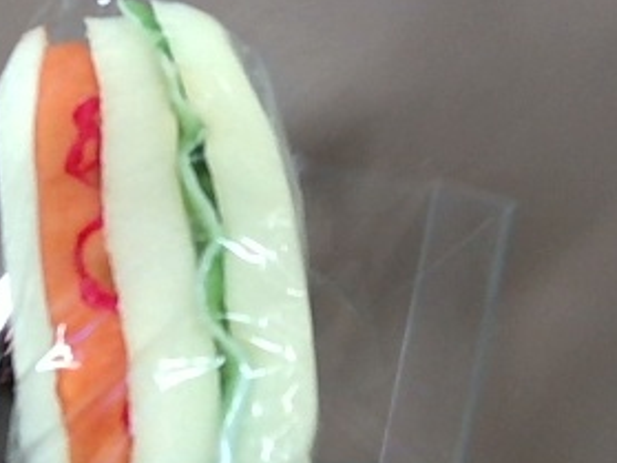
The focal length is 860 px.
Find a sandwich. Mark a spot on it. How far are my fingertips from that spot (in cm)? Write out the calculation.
Where the fingertips would meet: at (206, 423), depth: about 15.5 cm
Sandwich: at (149, 204), depth: about 12.1 cm
Ahead = object depth - fingertip depth = 12.1 - 15.5 = -3.4 cm
Right of the fingertips: about -0.6 cm
Down from the fingertips: about -4.3 cm
Distance = sqrt(ahead^2 + right^2 + down^2) = sqrt((-3.4)^2 + (-0.6)^2 + (-4.3)^2) = 5.5 cm
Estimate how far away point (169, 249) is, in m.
0.119
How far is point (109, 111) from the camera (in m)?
0.127
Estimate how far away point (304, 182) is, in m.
0.453
